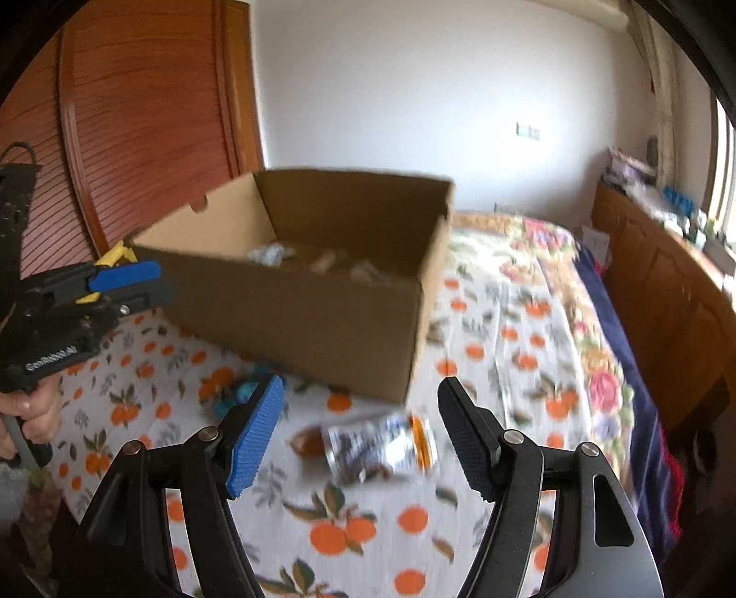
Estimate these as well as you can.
Ranking the spot at pixel (489, 371) and the spot at pixel (287, 98) by depth, the farther comes out as the spot at pixel (287, 98).
Relative to the camera, the spot at pixel (336, 134) sits at a depth of 1.8 metres.
Comparing how far the spot at pixel (161, 353) and the spot at pixel (352, 126) are from the camera, the farther is the spot at pixel (352, 126).
Measured from the camera, the spot at pixel (364, 158) is 1.8 metres away.
Taking depth into account, the spot at pixel (161, 353) and the spot at pixel (287, 98) are 2.1 metres apart.
The estimated depth of the spot at pixel (312, 80) from the camera is 1.5 metres.
Measured point to point, the spot at pixel (312, 80) and the spot at pixel (336, 134) are 0.5 metres apart.
